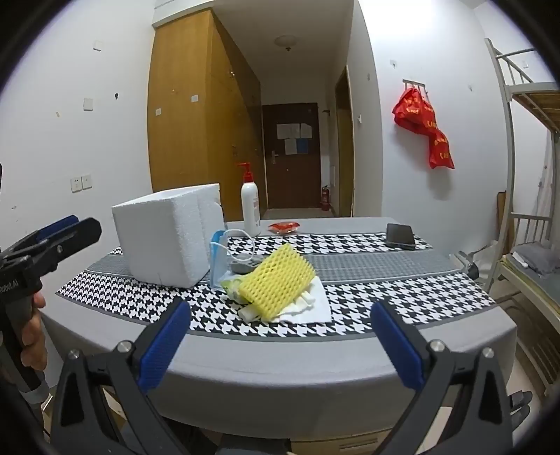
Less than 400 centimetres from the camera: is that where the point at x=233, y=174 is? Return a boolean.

True

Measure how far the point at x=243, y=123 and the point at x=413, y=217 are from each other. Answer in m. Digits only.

2.202

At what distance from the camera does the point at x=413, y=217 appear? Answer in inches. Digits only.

54.6

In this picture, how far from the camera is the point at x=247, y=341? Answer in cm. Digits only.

23.8

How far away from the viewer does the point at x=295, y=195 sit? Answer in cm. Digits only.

406.0

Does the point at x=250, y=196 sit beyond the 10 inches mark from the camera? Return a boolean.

True

